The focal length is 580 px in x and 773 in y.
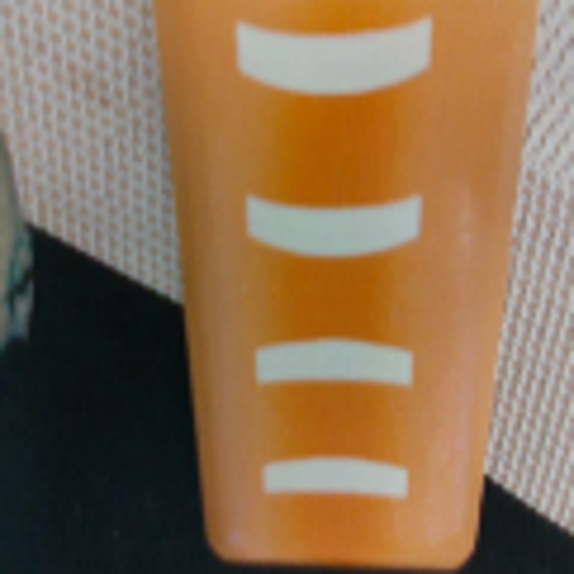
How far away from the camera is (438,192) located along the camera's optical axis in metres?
0.068

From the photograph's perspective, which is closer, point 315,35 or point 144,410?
point 315,35

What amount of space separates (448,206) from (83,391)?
0.071 metres

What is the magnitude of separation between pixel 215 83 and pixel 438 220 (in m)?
0.029

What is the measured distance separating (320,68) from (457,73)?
0.015m

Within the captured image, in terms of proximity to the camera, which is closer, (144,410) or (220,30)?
(220,30)

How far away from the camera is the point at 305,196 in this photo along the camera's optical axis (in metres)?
0.067

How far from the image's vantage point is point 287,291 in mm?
71

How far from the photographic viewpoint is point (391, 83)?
6.3 cm

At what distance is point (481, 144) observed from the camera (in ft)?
0.220

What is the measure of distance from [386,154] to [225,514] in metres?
0.049

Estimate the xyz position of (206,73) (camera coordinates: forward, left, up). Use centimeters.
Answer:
(6.3, 0.9, 1.7)

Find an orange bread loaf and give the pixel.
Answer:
[334, 263]

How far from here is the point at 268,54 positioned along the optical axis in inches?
2.40

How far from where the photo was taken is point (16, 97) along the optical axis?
0.084 m

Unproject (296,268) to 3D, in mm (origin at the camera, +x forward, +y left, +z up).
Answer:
(70, -1, 2)

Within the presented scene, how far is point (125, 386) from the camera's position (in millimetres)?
107
